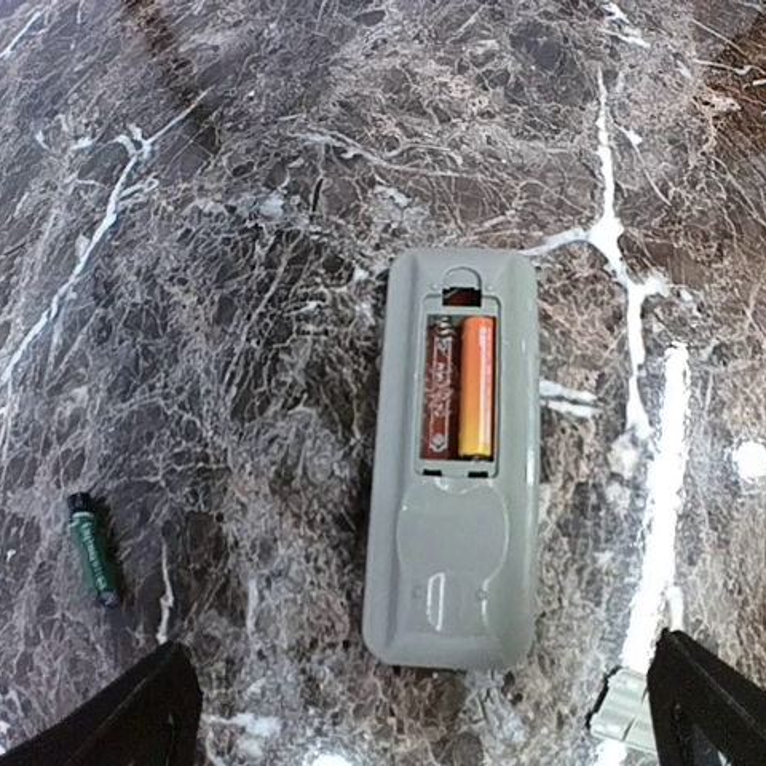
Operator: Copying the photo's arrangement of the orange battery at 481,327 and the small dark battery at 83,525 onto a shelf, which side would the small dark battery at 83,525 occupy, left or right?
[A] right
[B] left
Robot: [B] left
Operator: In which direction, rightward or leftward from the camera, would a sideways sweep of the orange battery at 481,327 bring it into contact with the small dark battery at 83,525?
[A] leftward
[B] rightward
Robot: [A] leftward
